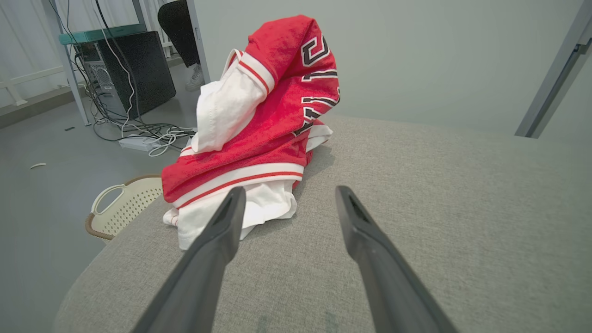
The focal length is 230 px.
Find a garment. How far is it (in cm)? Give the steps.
Position in the image: (262, 131)
Edges: (197, 109), (308, 162)
Span in the image = √((308 − 197)² + (162 − 109)²) = 123 px
True span ≈ 12.1 cm
Distance from the camera = focal length × true span ÷ span in the image = 230 × 12.1 ÷ 123 = 22.6 cm
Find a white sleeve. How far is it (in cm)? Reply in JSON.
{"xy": [231, 97], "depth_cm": 21.3}
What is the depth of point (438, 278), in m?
0.172
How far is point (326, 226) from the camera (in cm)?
21.9
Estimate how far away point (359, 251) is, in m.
0.077
